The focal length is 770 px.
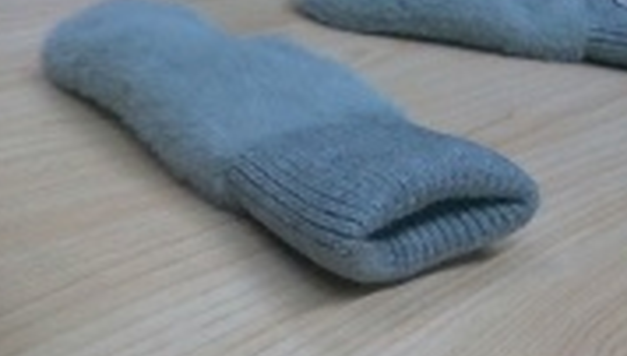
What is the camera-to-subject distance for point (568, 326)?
230 mm

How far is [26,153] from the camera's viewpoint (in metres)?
0.277

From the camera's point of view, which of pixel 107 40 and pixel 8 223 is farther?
pixel 107 40

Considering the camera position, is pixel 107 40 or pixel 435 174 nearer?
pixel 435 174

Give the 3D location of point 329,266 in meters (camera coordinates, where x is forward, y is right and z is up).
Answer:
(0.225, 0.004, -0.026)

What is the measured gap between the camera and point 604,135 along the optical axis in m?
0.365

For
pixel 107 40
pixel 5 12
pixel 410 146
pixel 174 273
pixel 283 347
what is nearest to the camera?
pixel 283 347

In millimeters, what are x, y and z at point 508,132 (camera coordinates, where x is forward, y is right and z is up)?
(353, 86, 19)

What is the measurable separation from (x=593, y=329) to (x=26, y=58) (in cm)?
27.4

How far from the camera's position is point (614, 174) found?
1.073 ft

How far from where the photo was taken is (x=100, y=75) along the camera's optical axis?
0.993 feet

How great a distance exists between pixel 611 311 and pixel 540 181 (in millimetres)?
85

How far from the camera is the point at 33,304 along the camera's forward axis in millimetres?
201

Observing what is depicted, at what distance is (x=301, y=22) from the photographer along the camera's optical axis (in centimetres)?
45.7

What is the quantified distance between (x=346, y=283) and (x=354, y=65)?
195 mm

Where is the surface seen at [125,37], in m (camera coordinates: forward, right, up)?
(0.311, -0.077, 0.057)

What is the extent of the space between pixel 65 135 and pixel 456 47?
24.2 cm

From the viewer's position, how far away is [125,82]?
0.293 meters

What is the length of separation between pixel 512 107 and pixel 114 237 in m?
0.219

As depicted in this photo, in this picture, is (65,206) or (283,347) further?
(65,206)

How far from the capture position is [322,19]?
0.458 meters

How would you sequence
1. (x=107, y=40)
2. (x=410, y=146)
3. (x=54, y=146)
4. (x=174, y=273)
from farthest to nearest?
(x=107, y=40)
(x=54, y=146)
(x=410, y=146)
(x=174, y=273)

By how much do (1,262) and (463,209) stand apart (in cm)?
14.1
